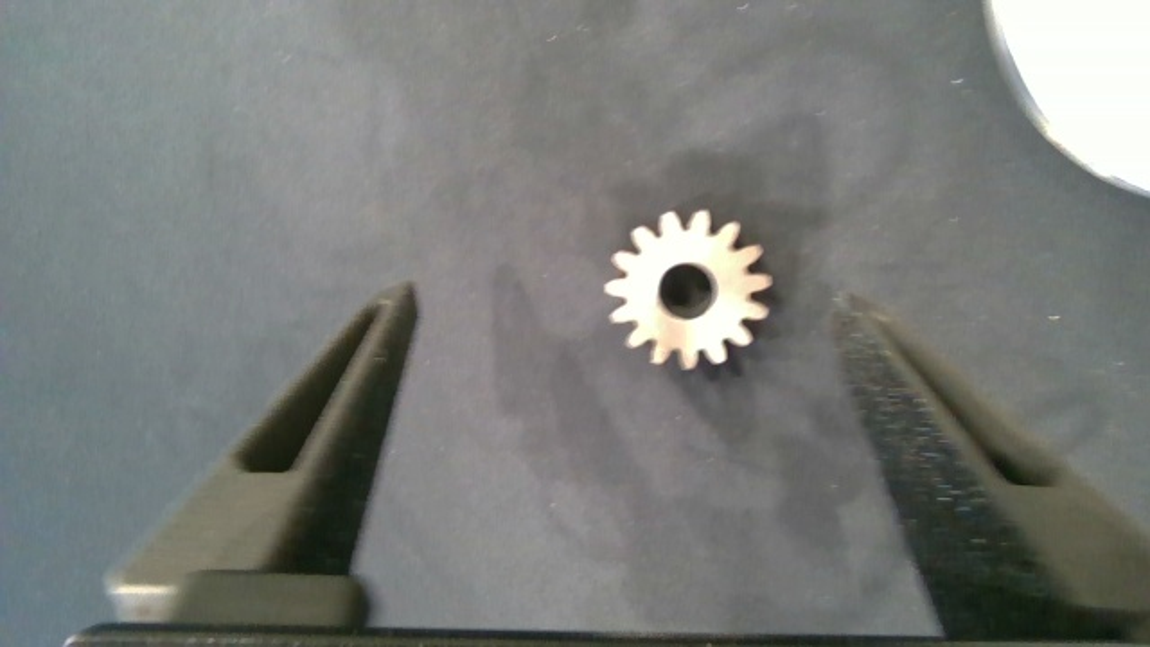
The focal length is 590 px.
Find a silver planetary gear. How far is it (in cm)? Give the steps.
Location: (705, 311)
Endpoints: (608, 294), (769, 285)
Apparent span = sqrt((769 - 608)^2 + (294 - 285)^2) = 161 px
True span: about 4.5 cm
Distance = focal length * true span / apparent span = 590 * 4.5 / 161 = 16.5 cm
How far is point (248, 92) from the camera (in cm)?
18.7
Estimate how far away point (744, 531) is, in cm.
19.2
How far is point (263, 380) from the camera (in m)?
0.211
